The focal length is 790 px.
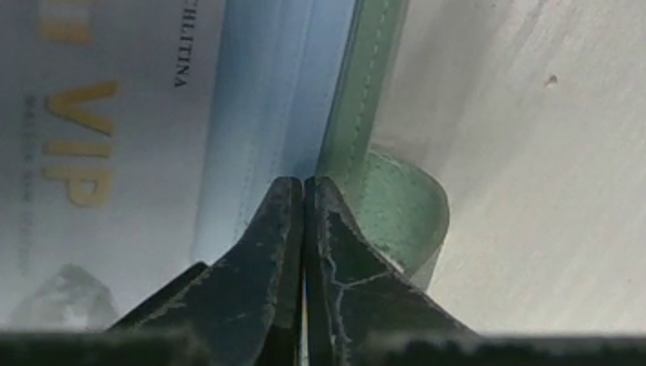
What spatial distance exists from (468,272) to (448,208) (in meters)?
0.018

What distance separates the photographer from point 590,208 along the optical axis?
6.30 inches

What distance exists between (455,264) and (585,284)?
0.027 metres

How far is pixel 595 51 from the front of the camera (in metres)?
0.146

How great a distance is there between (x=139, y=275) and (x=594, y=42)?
0.322 ft

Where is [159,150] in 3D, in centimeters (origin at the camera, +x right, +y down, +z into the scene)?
(-3.0, -0.6, 14.6)

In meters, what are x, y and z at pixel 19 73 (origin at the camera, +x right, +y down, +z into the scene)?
(-0.053, -0.019, 0.136)

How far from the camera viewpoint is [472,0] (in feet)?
0.470

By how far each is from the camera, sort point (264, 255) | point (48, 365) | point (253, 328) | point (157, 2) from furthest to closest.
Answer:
1. point (157, 2)
2. point (264, 255)
3. point (253, 328)
4. point (48, 365)

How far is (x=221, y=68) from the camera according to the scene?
0.141m

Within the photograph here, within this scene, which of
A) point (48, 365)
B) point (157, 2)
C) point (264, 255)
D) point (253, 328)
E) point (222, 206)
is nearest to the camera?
point (48, 365)

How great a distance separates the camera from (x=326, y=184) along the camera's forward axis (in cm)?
13.8

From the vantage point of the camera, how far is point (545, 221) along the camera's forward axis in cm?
16.2

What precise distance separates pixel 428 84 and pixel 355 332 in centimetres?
8.0

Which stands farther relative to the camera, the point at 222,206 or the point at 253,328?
the point at 222,206

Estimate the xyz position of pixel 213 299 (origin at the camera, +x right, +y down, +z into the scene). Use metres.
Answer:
(-0.012, 0.013, 0.088)

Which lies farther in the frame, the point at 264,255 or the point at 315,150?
the point at 315,150

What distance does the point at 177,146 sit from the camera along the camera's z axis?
146mm

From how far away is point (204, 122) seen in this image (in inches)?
5.70

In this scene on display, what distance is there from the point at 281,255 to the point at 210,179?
5.1cm

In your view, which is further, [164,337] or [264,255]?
[264,255]

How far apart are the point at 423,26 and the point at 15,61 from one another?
73mm

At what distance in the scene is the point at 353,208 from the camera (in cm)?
15.9
